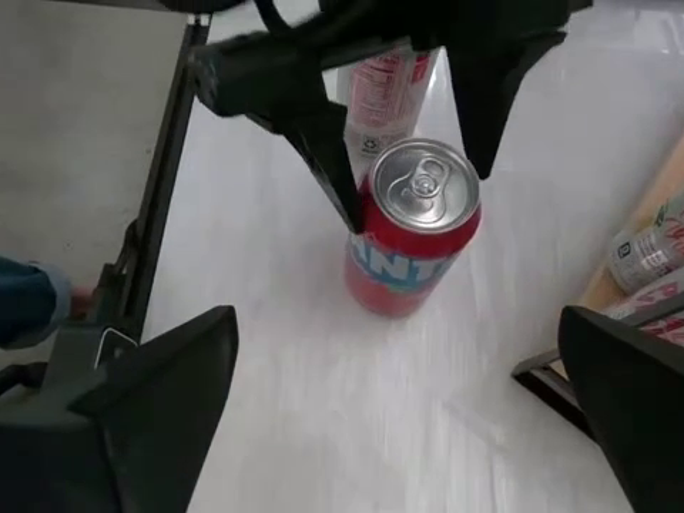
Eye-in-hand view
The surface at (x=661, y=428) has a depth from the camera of 7.3 cm.
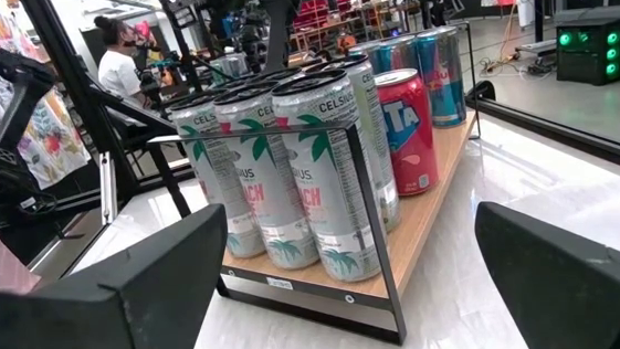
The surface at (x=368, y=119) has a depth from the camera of 27.8 cm.
